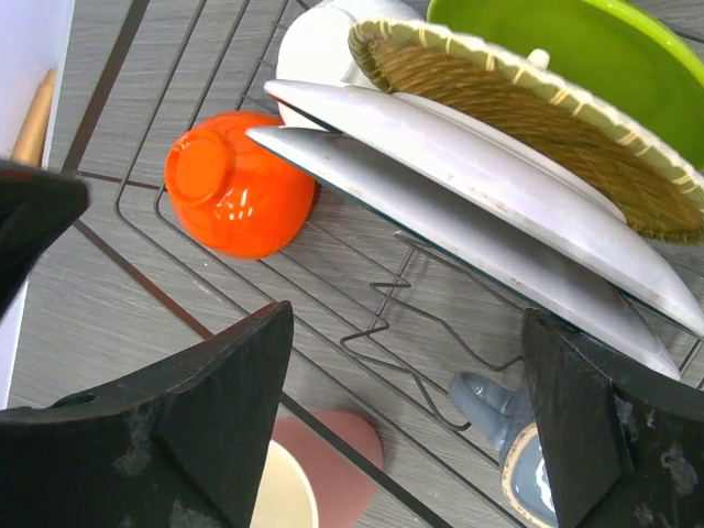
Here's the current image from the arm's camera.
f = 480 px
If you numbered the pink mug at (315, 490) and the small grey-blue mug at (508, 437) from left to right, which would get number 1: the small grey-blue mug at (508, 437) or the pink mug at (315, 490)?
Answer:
the pink mug
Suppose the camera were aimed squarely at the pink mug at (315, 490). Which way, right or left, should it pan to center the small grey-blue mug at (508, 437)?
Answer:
right
